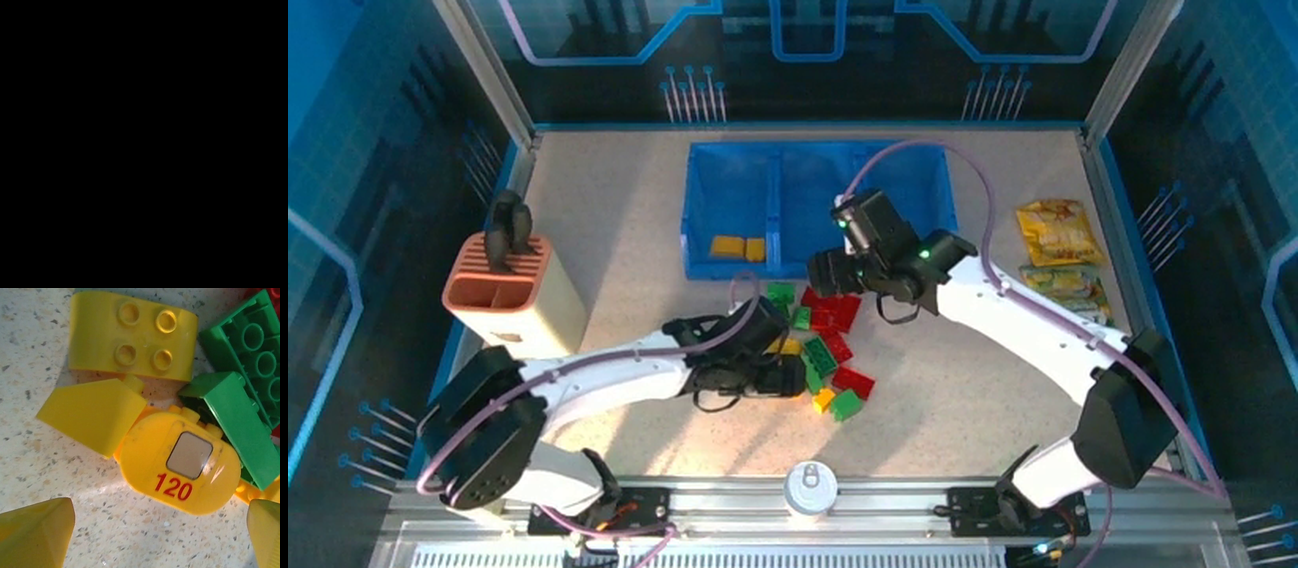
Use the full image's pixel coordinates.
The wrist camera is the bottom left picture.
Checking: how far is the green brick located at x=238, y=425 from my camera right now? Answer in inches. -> 4.1 in.
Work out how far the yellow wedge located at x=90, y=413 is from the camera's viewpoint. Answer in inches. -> 3.4 in.
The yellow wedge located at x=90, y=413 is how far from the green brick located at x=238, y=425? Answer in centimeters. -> 6.8 cm.
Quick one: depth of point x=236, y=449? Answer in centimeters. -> 10.7 cm.
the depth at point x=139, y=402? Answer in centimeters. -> 9.0 cm.
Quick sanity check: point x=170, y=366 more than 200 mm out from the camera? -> No.
